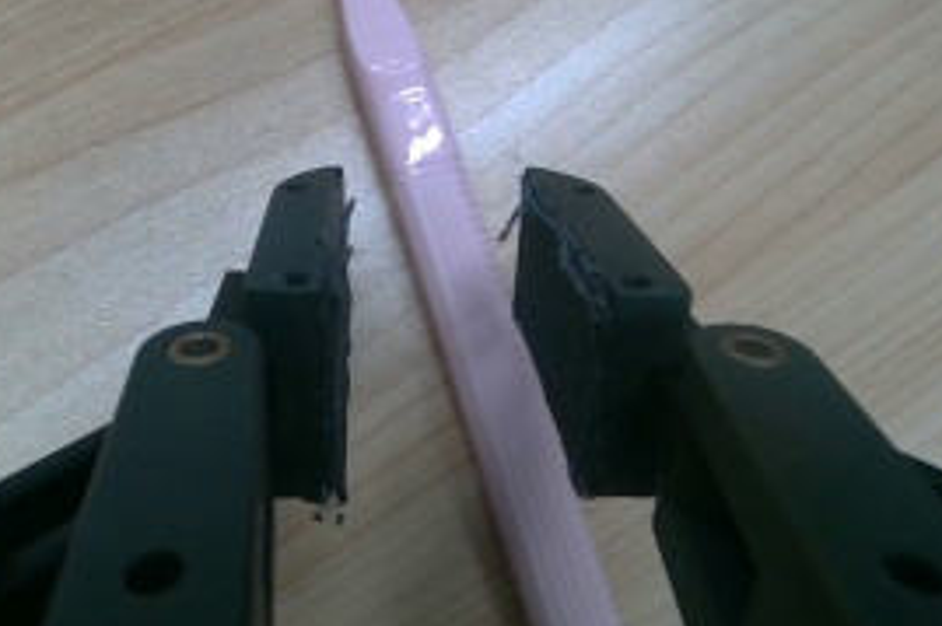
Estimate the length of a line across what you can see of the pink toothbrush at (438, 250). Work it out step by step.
Physical size ≈ 1.3 cm
Endpoints: (412, 259), (485, 235)
Size in pixels = √((485 - 412)² + (259 - 235)²) = 77 px
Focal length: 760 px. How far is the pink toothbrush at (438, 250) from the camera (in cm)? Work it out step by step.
Depth = focal length · physical size / size in pixels = 760 · 1.3 / 77 = 12.8 cm
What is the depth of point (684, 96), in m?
0.14
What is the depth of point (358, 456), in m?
0.12
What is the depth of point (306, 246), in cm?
8.2
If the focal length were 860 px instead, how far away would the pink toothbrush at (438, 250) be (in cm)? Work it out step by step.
Depth = focal length · physical size / size in pixels = 860 · 1.3 / 77 = 14.5 cm
